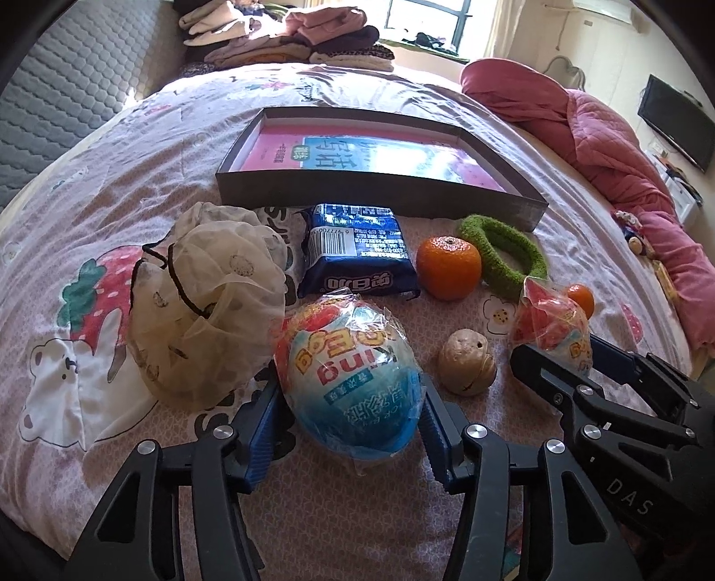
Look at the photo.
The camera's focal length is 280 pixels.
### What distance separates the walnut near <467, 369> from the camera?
0.117 m

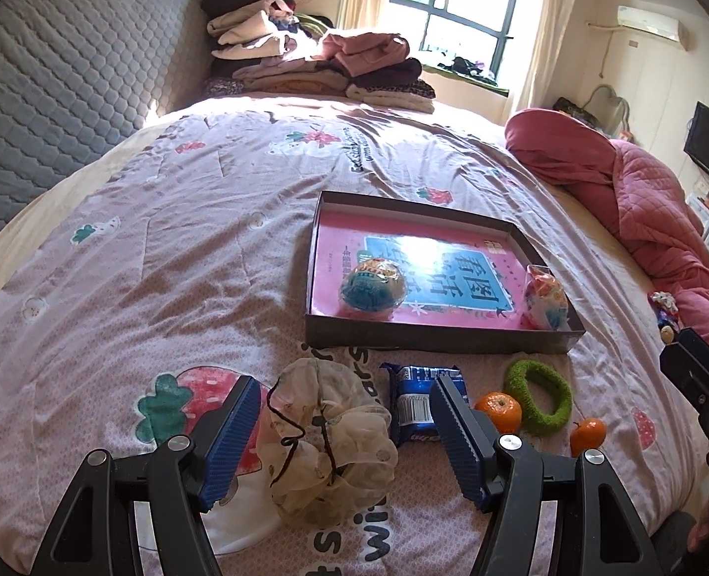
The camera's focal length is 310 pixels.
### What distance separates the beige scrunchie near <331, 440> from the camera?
0.147 m

